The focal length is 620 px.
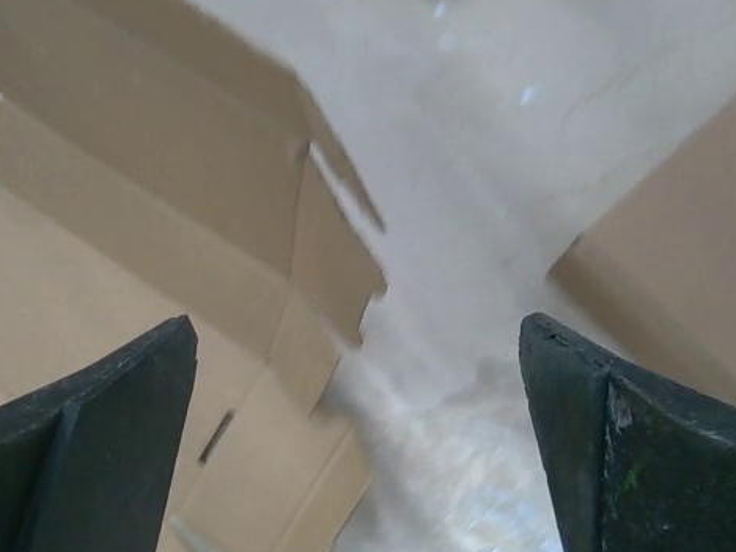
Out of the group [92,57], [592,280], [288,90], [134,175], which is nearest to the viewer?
[288,90]

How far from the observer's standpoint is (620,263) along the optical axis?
24.6 centimetres

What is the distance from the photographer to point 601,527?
0.340 feet

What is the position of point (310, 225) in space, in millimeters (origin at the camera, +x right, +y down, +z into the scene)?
(-21, -18, 226)

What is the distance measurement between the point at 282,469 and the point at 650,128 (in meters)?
0.254

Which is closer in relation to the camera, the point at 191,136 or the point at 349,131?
the point at 191,136

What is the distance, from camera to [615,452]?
0.097 m

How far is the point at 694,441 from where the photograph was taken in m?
0.075

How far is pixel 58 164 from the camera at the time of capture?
307 mm

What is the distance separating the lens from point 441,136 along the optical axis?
32.9 centimetres

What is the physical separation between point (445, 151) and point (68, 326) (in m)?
0.222

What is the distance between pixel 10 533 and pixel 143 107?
0.194 meters

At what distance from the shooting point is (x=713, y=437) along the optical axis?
0.075m

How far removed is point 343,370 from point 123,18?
18.5 centimetres

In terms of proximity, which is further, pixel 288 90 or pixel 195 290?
pixel 195 290

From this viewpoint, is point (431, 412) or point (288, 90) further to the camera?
point (431, 412)

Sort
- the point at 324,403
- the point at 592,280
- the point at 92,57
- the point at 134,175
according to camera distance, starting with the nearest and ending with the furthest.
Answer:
1. the point at 92,57
2. the point at 592,280
3. the point at 134,175
4. the point at 324,403

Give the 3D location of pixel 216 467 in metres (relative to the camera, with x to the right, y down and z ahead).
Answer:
(-0.075, 0.095, 0.305)

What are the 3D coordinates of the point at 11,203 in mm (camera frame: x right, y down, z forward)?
(-201, -41, 341)

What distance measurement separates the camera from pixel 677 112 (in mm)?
318

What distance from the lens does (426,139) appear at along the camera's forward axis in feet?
1.082

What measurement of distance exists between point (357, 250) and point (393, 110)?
15.6 cm

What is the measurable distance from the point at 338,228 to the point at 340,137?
0.144m
